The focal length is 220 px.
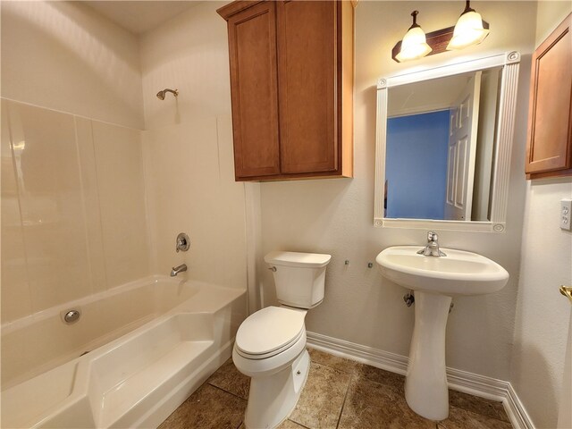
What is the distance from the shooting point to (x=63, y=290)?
1539 mm

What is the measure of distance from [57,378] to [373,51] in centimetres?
225

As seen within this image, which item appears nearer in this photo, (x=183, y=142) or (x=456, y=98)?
(x=456, y=98)

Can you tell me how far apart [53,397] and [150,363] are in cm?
46

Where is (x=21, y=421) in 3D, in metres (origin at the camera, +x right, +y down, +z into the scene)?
(-0.93, 0.73, 0.79)

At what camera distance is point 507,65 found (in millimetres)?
1056

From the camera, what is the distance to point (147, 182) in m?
2.08

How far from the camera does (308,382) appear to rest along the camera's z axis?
4.40 ft

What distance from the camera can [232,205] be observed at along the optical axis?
5.72ft

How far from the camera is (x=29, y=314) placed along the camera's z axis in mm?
1391

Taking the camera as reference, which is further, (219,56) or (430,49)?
(219,56)

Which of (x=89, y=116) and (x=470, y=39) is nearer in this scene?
(x=470, y=39)

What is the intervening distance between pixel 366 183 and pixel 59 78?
2228 mm

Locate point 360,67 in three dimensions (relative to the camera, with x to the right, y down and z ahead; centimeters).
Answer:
(45, -88, 134)

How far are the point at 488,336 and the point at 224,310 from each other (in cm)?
155

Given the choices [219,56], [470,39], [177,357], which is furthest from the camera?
[219,56]

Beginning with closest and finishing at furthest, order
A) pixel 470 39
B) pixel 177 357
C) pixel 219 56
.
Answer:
pixel 470 39
pixel 177 357
pixel 219 56

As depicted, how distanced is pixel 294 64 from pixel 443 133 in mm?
890

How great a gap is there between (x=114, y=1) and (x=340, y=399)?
3039mm

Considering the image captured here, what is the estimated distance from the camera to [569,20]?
2.55 ft

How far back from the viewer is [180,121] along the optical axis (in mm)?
1888

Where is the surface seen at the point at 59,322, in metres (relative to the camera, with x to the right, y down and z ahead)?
(-1.49, 0.71, 1.47)

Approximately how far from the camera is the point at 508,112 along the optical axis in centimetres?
107
